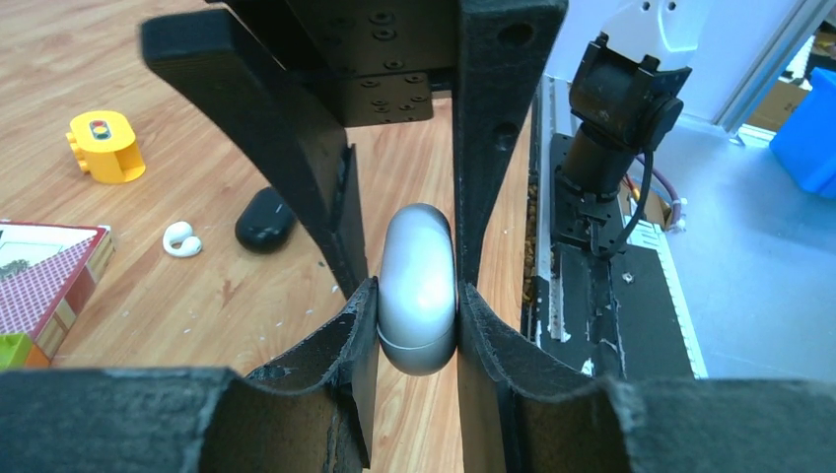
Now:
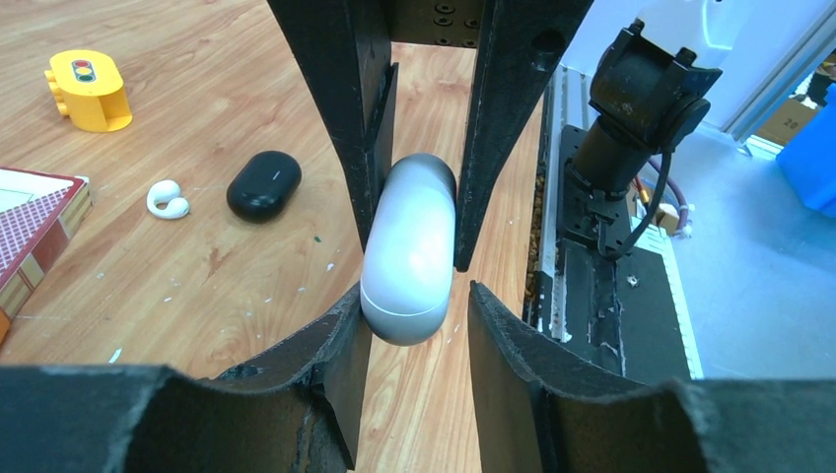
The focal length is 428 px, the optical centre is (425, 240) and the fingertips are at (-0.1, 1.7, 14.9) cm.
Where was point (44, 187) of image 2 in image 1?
[72, 238]
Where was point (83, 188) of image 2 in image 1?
[105, 236]
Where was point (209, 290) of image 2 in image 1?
[224, 319]
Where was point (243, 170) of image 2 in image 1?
[248, 206]
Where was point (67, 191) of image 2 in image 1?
[92, 240]
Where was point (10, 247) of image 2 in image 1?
[45, 295]
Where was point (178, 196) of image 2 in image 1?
[191, 235]
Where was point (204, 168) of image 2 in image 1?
[213, 207]
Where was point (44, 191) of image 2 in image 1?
[72, 242]
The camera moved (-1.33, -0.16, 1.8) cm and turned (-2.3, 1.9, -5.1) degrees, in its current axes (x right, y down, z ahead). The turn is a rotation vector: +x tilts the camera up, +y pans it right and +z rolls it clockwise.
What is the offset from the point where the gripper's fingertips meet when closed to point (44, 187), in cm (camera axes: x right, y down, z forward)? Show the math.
Match in image 1: (72, 238)
Lens distortion: small
Without the rotation = (72, 238) rotated by (2.3, -1.9, 5.1) degrees = (49, 188)
Parallax in x = 49 − 44 = 5 px, too small to triangulate
Depth by eye ≈ 24.4 cm
Right of the camera ≈ -22.1 cm
Down from the camera ≈ -3.1 cm
From the fingertips = (right, down, depth) − fingertips = (-22.1, -3.1, 24.4) − (-0.1, 1.7, 14.9) = (-22.0, -4.8, 9.5) cm
Between the fingers? no
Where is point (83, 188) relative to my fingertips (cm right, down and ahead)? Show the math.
Match in image 1: (105, 236)
Lens distortion: small
Without the rotation = (105, 236) rotated by (2.3, -1.9, 5.1) degrees = (84, 189)
Parallax in x = 84 − 83 = 1 px, too small to triangulate
Depth by eye ≈ 25.4 cm
Right of the camera ≈ -20.7 cm
Down from the camera ≈ -3.1 cm
From the fingertips = (right, down, depth) − fingertips = (-20.7, -3.1, 25.4) − (-0.1, 1.7, 14.9) = (-20.6, -4.8, 10.5) cm
Between the fingers? no
